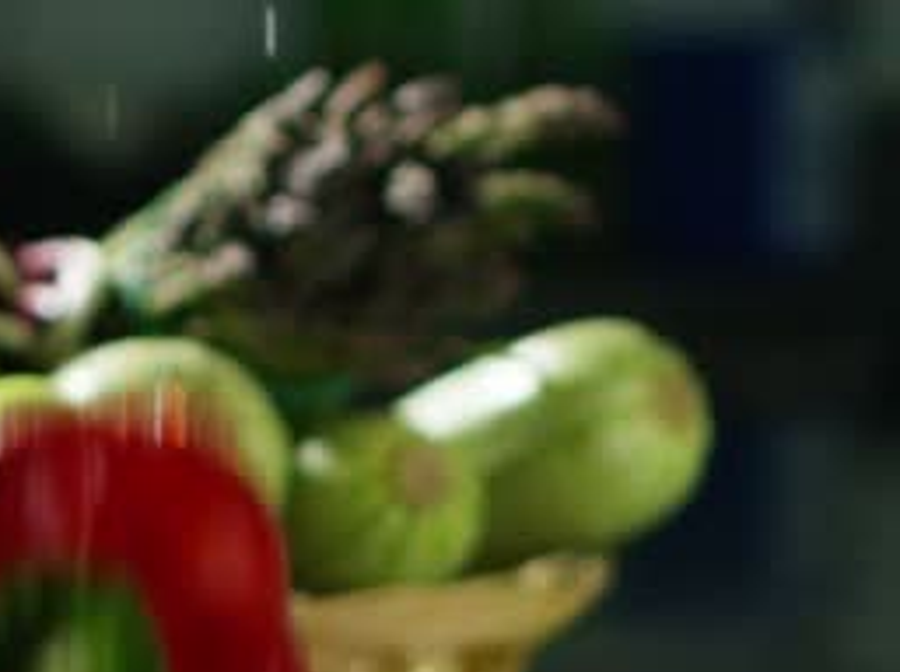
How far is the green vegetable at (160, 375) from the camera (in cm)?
102.1
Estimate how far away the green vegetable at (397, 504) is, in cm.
103.4
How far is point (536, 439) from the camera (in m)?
1.098
